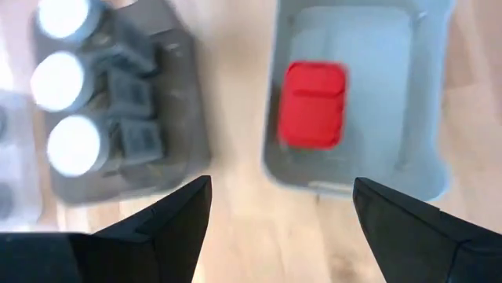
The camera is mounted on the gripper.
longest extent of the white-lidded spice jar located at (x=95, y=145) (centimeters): 11
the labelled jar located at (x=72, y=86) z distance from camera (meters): 0.19
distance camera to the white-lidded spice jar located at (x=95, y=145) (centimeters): 19
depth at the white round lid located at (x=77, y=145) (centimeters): 19
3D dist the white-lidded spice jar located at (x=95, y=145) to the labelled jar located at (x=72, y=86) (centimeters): 5
